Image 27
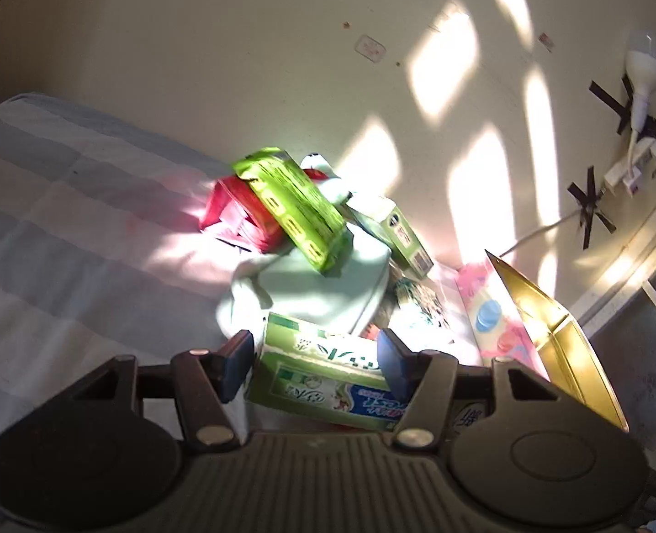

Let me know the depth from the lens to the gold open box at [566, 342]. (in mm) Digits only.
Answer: 565
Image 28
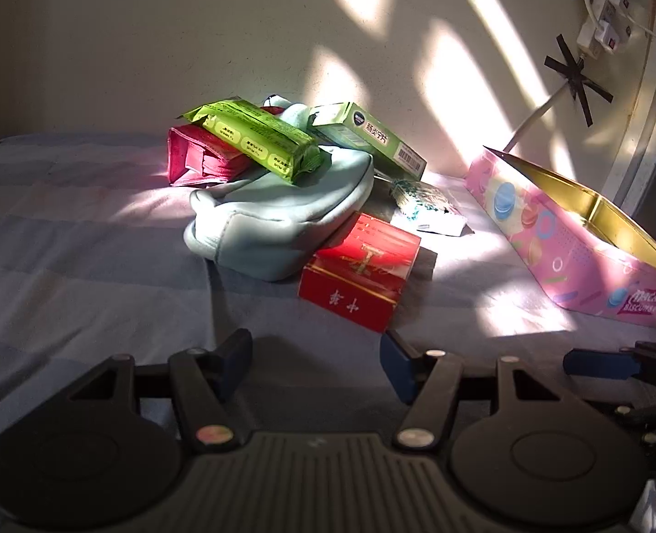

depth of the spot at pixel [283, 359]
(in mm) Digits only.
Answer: 163
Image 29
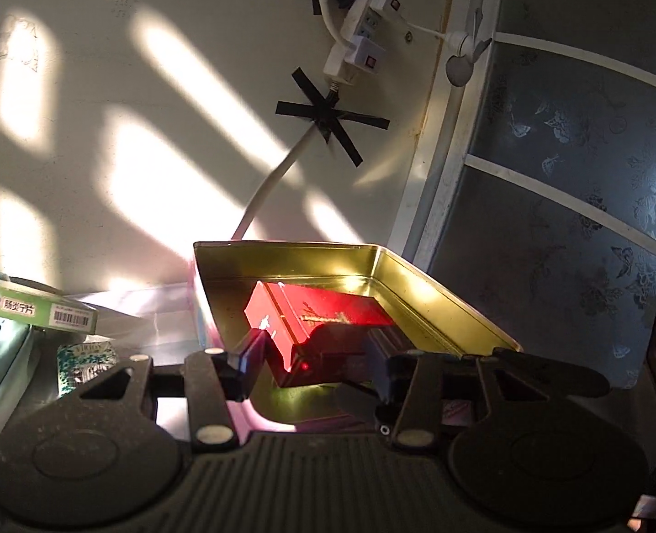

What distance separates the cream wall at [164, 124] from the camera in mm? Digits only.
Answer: 338
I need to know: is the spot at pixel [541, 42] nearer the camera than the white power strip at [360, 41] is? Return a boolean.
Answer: False
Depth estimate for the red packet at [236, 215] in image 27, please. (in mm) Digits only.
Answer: 279
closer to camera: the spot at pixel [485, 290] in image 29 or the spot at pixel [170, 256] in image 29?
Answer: spot at pixel [170, 256] in image 29
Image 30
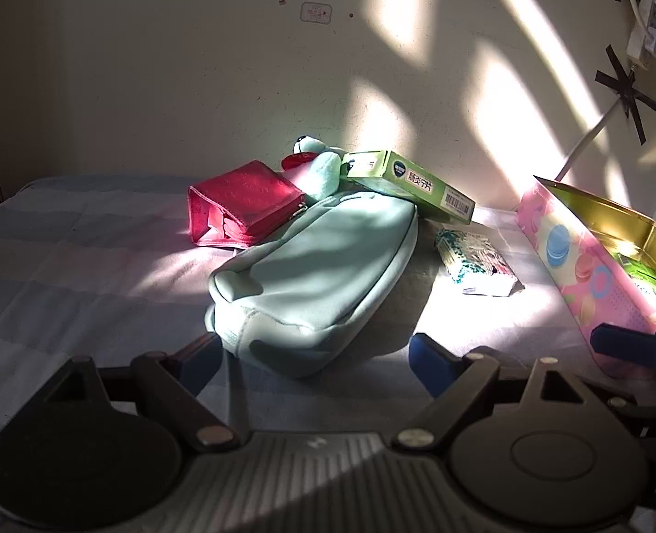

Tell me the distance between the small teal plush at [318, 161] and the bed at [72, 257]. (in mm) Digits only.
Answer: 246
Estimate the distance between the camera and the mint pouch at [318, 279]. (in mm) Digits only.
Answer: 223
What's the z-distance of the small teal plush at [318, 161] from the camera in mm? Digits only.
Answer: 310
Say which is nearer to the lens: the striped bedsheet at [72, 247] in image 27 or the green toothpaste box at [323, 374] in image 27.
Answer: green toothpaste box
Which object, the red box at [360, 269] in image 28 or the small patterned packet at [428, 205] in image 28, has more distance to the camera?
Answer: small patterned packet
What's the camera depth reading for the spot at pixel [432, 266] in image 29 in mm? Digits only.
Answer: 724
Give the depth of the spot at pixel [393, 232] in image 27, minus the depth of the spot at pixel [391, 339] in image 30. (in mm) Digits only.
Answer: 121
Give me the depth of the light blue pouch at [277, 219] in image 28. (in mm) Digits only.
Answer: 184
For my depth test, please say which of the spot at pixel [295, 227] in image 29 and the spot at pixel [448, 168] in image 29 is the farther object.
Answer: spot at pixel [448, 168] in image 29
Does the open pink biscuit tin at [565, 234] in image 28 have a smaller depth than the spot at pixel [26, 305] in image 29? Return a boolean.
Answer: False
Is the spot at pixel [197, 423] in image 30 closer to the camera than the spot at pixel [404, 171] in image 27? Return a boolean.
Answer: True
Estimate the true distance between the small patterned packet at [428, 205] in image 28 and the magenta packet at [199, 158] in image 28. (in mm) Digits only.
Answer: 206
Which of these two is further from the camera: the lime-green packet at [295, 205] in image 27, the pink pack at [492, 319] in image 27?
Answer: pink pack
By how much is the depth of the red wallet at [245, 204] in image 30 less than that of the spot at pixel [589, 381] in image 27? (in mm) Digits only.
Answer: 194
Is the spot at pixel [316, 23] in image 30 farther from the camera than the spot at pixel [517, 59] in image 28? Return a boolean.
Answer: False
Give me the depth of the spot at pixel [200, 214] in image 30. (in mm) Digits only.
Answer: 270
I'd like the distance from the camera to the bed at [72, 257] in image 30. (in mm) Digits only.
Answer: 241
